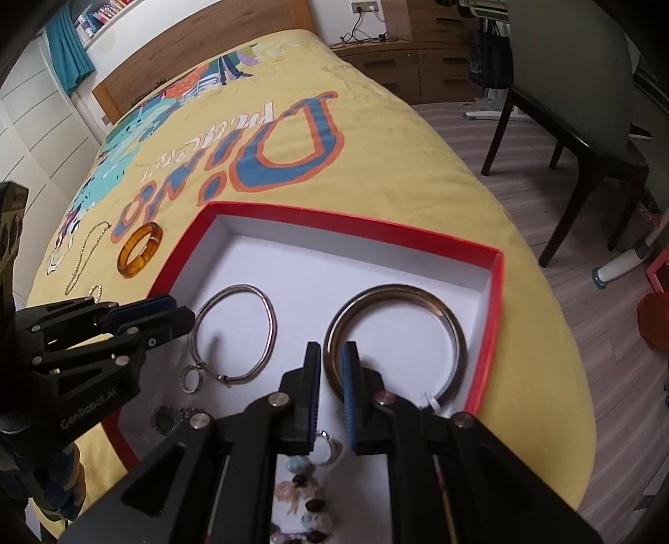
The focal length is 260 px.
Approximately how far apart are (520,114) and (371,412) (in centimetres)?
173.9

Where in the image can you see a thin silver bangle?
[272, 322]

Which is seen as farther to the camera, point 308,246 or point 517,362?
point 308,246

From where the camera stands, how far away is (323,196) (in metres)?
0.203

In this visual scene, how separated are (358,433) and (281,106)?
446 mm

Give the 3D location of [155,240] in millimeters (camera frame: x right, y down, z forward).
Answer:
(-196, -46, 236)

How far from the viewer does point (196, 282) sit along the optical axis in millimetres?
186

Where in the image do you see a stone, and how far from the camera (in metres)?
[326,448], 0.112 metres

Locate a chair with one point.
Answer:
[586, 96]

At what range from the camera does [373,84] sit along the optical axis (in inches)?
14.60

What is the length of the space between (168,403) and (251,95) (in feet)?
1.983

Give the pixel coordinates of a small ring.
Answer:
(190, 379)

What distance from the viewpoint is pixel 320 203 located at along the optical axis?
0.653 feet

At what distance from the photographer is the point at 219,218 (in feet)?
0.621

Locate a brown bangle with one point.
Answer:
(456, 331)

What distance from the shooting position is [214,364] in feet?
0.504

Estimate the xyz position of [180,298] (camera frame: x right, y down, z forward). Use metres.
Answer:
(-0.117, 0.013, 0.175)

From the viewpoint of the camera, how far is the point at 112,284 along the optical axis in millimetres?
229

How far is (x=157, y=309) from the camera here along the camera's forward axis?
146mm

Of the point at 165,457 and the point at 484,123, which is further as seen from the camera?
the point at 484,123

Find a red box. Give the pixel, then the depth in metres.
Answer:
[485, 335], 0.098 metres

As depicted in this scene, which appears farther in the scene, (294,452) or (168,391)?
(168,391)

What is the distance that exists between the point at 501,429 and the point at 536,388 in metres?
0.033
